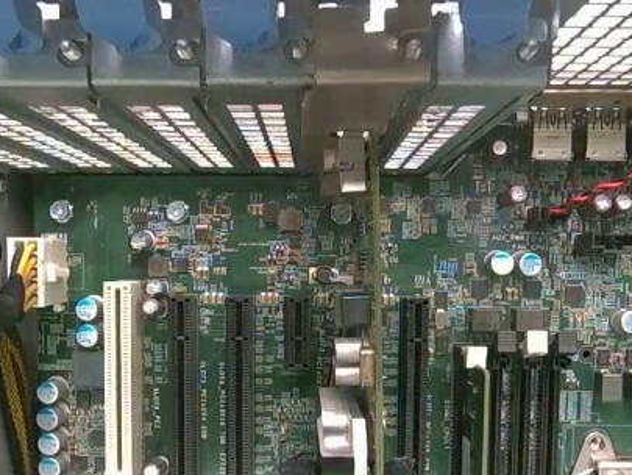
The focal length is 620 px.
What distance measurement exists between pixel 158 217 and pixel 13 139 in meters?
0.066

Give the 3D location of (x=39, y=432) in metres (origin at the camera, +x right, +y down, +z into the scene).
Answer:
(-0.099, 0.070, 0.213)

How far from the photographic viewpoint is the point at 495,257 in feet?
0.705

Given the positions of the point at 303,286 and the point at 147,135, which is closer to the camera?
the point at 147,135

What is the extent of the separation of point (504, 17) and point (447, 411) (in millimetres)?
151

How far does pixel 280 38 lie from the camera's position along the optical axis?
112mm

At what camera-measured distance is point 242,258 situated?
22.0 cm

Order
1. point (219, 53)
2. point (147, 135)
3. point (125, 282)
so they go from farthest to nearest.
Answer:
point (125, 282)
point (147, 135)
point (219, 53)

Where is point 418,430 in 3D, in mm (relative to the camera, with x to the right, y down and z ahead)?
(37, 69, 214)

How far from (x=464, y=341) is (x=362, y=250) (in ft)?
0.160

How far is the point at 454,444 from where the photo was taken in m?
0.215

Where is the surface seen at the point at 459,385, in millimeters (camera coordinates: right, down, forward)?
(51, 52, 214)

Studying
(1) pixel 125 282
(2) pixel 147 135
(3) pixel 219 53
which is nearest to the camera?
(3) pixel 219 53

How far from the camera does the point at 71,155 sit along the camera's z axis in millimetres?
185

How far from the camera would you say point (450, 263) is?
0.721 feet

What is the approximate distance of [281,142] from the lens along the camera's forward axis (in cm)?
16.6

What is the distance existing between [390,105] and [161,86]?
0.045m

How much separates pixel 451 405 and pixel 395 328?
0.113 ft

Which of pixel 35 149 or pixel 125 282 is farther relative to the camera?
pixel 125 282

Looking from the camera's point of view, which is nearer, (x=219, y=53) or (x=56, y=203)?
(x=219, y=53)

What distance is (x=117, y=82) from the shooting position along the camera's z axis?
113mm

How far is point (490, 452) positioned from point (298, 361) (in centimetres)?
7.6

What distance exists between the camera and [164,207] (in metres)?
0.221
